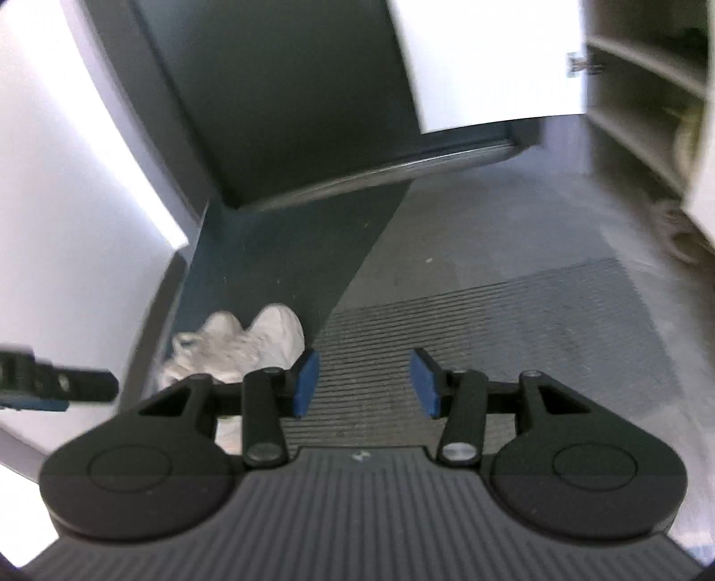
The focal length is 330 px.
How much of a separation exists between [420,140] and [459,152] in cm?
12.1

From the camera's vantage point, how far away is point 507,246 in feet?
2.079

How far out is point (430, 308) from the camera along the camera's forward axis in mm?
602

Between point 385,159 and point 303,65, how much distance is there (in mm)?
347

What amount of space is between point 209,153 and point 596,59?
3.295 feet

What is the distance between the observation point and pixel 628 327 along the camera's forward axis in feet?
1.471

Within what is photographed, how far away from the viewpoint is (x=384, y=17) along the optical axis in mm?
569

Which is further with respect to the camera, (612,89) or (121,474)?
(612,89)

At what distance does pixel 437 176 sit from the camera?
2.828 ft

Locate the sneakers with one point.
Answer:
(241, 344)

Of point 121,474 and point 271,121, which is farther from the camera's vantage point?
point 271,121

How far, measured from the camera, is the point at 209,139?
76.1 centimetres

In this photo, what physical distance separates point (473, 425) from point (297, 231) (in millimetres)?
857

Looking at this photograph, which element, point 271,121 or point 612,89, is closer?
point 612,89

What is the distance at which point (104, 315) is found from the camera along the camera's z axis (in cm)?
55.1

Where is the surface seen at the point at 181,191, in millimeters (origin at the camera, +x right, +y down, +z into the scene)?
(-472, -266, 733)

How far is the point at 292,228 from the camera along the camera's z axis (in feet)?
2.919

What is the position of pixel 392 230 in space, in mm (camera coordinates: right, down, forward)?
(66, -150, 766)
